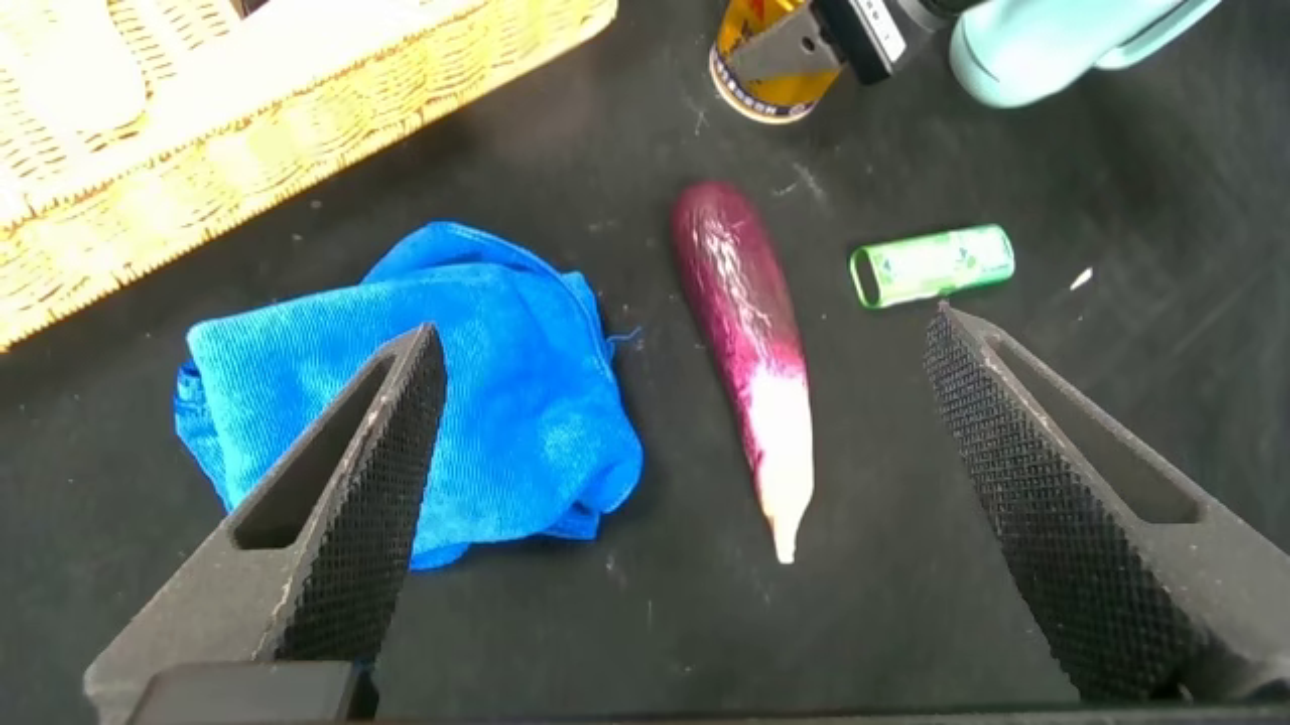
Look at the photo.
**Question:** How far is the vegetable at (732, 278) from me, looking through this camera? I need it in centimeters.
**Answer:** Around 28.3cm.

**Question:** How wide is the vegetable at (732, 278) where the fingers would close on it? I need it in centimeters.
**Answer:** About 3.5cm.

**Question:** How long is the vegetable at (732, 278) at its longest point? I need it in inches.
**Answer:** Roughly 5.8in at its longest.

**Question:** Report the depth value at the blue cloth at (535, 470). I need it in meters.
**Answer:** 0.235m, roughly.

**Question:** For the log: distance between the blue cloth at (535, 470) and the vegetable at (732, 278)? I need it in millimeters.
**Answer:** Somewhere around 119mm.

